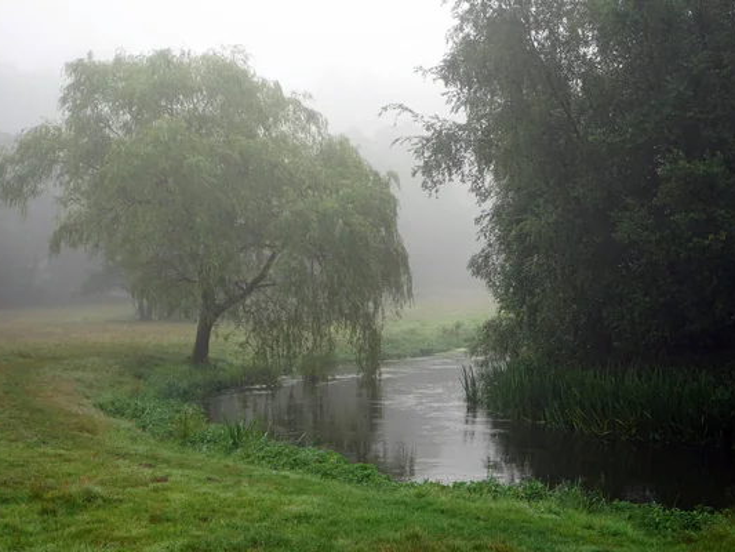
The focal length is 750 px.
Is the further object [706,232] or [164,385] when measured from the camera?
[164,385]

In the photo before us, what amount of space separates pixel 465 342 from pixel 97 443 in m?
32.7

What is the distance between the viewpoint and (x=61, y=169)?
28.9 meters

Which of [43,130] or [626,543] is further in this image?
[43,130]

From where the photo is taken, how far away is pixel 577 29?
1903 cm

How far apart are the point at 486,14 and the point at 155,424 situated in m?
12.8

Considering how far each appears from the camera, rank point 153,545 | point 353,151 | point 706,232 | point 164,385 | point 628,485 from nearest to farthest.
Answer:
1. point 153,545
2. point 628,485
3. point 706,232
4. point 164,385
5. point 353,151

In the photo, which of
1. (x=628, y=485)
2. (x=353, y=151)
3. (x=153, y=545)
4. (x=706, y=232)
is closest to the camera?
(x=153, y=545)

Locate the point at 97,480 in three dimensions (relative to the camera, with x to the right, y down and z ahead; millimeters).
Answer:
(-3635, 2754, 10094)

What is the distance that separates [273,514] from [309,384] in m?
19.2

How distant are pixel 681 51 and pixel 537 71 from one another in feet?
11.2

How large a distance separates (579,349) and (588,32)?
851cm

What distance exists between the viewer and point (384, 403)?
923 inches

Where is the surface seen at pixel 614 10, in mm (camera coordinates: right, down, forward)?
(5584, -6005, 16902)

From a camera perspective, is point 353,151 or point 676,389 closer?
point 676,389

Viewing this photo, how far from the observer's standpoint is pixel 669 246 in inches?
636

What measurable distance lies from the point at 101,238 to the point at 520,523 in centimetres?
2214

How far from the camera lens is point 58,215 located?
3021cm

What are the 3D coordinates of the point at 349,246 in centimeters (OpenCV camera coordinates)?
(-61, -100, 2533)

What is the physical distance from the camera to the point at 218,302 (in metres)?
29.0

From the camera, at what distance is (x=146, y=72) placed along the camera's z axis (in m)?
27.7

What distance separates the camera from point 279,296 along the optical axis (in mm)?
26271

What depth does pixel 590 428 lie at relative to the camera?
696 inches
